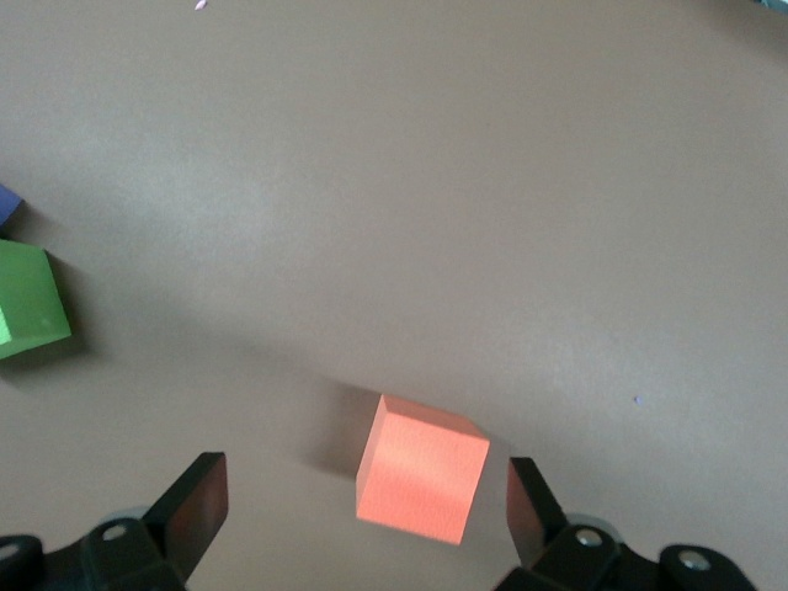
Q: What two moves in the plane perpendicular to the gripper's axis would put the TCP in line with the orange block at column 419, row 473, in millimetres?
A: To line the gripper up with the orange block at column 419, row 473 in its own frame, it should move 22 millimetres to the right and 40 millimetres down.
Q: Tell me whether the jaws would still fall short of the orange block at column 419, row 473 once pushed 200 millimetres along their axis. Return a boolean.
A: False
